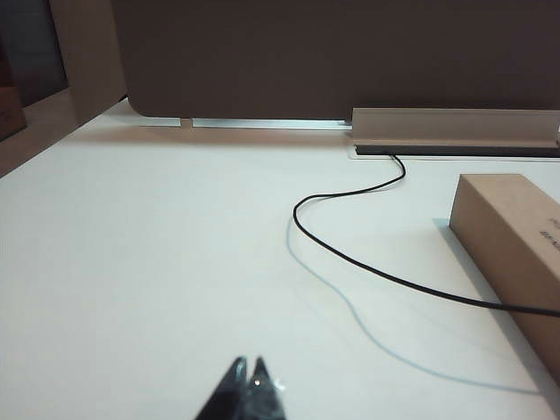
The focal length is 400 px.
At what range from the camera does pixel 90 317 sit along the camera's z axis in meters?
0.340

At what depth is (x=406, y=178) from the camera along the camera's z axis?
589 mm

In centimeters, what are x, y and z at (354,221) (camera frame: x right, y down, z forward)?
(8.8, 1.4, 47.8)

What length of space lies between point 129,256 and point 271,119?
1.496 feet

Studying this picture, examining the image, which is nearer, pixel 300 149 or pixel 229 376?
pixel 229 376

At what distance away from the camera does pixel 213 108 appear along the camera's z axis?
787 mm

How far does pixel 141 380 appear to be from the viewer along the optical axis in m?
0.284

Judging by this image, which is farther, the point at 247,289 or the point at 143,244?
the point at 143,244

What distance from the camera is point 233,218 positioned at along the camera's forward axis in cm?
48.6

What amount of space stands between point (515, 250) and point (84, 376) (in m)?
0.342

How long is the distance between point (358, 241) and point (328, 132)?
15.73 inches

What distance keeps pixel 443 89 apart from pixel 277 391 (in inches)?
25.48

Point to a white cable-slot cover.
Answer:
(456, 129)

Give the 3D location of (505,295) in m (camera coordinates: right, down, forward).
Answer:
(0.194, 0.074, 0.345)

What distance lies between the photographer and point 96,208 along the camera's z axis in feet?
1.679

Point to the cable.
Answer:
(354, 261)

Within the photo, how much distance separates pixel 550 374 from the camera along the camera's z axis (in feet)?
0.927

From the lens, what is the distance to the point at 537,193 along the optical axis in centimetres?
39.1

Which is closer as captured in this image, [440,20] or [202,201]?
[202,201]
